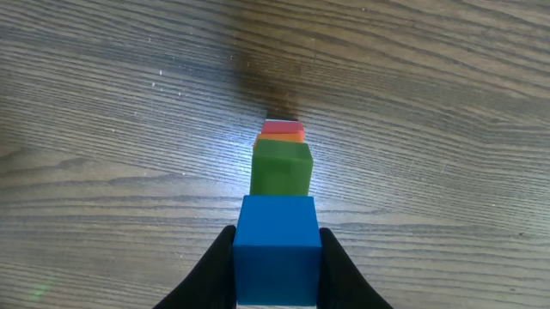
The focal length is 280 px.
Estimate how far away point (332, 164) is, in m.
0.229
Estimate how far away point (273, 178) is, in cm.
12.7
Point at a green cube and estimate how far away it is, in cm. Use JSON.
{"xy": [281, 158], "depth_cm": 12.5}
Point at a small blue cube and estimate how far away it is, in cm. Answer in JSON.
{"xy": [278, 239], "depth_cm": 8.3}
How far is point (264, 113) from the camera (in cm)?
21.7
